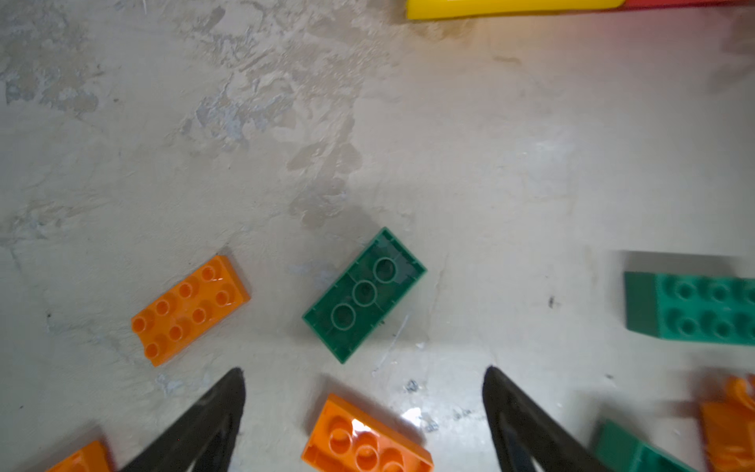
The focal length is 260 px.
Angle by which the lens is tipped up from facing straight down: 5 deg
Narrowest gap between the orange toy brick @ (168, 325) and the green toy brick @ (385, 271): 3.8 centimeters
